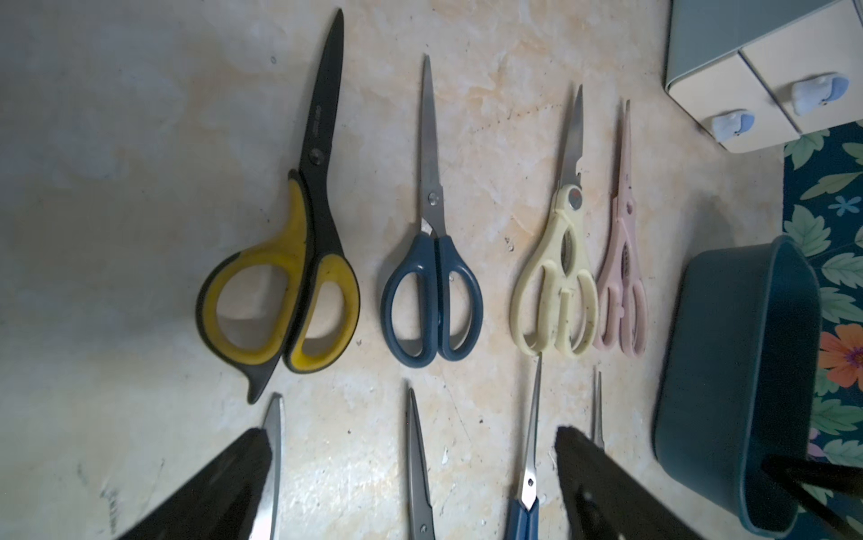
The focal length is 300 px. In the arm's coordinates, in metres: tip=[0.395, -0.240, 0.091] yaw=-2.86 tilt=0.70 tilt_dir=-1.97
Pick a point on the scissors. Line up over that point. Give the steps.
Scissors: pixel (433, 259)
Going straight down, the gripper lands at: (352, 380)
Error right in the picture ≈ 0.042 m
Error up in the picture ≈ 0.061 m
Picture right, in the arm's axes = (cos(yaw), sin(yaw)) = (cos(-2.86), sin(-2.86)) = (-0.961, -0.278)
Picture up, in the arm's axes = (-sin(yaw), cos(yaw)) = (0.278, -0.961)
Move = error right × picture right + error up × picture up = 0.042 × (-0.961, -0.278) + 0.061 × (0.278, -0.961) = (-0.023, -0.070) m
New position = tip + move = (0.395, -0.240) + (-0.023, -0.070) = (0.372, -0.310) m
Distance to move = √((-0.023)² + (-0.070)²) = 0.074 m
Lined up already (within 0.02 m)? 0.074 ≥ 0.02, so no
